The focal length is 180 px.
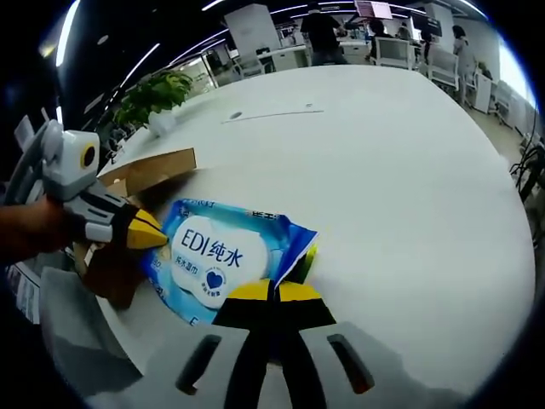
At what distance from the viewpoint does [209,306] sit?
0.12 metres

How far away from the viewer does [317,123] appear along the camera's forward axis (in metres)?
0.32

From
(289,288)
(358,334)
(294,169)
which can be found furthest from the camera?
(294,169)

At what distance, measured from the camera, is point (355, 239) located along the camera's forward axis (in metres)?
0.16

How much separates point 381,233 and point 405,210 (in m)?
0.04

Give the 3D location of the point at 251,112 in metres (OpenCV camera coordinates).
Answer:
(-0.059, -0.245, 0.451)

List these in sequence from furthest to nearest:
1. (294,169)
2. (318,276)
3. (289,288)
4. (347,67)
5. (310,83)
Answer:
(347,67) > (310,83) > (294,169) > (318,276) > (289,288)

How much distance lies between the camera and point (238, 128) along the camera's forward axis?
0.41 metres

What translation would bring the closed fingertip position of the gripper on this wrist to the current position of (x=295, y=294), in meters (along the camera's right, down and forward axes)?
(0.002, -0.003, -0.037)

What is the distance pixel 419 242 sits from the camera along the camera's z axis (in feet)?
0.44

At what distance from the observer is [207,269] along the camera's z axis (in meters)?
0.13

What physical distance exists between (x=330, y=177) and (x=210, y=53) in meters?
6.38

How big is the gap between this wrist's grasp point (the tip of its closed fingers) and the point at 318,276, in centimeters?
4.2

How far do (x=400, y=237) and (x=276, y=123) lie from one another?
12.65 inches

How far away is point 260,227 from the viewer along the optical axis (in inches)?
5.46

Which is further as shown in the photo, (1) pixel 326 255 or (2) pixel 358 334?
(1) pixel 326 255

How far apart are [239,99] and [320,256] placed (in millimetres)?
642

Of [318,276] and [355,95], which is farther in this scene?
[355,95]

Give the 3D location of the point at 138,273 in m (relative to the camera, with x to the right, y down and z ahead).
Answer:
(-0.218, 0.118, 0.213)

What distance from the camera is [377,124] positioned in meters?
0.27

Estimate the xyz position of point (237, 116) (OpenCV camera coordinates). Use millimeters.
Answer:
(-104, -246, 470)

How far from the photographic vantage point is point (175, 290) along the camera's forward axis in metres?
0.14

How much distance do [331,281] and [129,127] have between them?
6.40 m

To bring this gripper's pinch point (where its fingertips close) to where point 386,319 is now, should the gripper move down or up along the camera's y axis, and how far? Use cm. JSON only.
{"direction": "down", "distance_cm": 4.5}

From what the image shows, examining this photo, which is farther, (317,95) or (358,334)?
(317,95)

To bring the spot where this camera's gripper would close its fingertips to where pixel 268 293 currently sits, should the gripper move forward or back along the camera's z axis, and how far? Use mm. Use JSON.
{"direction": "back", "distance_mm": 35}

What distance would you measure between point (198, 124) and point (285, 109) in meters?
0.32
